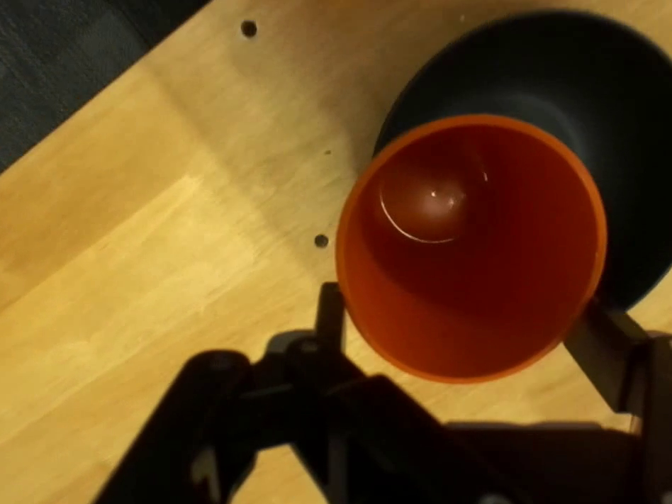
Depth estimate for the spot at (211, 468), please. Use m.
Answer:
0.088 m
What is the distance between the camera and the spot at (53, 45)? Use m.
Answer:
1.085 m
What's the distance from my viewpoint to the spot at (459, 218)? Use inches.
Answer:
8.9 in
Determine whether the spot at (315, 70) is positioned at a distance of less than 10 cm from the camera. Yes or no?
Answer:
no
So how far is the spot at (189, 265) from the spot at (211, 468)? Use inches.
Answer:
11.0 in
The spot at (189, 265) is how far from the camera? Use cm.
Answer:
35.5 cm
